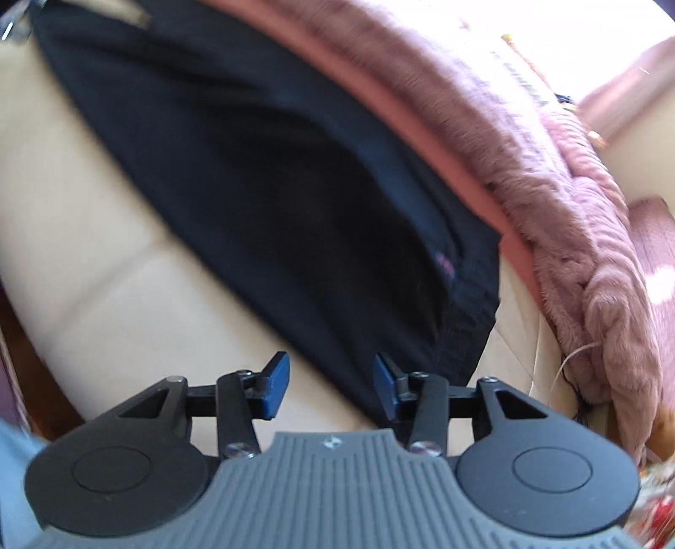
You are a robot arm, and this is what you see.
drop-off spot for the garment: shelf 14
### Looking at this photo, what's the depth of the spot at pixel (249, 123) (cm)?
Around 26.8 cm

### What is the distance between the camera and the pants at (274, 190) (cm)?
Around 26.3 cm

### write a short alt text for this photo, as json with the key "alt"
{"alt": "a gripper reaching toward a dark garment laid on a padded surface beside a fuzzy blanket"}

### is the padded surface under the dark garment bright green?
no, the padded surface is cream colored.

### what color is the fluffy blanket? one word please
pink

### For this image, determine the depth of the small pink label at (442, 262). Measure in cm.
Around 31.0 cm

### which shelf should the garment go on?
shelf 14

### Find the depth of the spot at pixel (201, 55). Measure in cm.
Around 28.5 cm

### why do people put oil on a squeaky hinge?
oil cuts the friction between the moving parts so they turn smoothly and quietly.

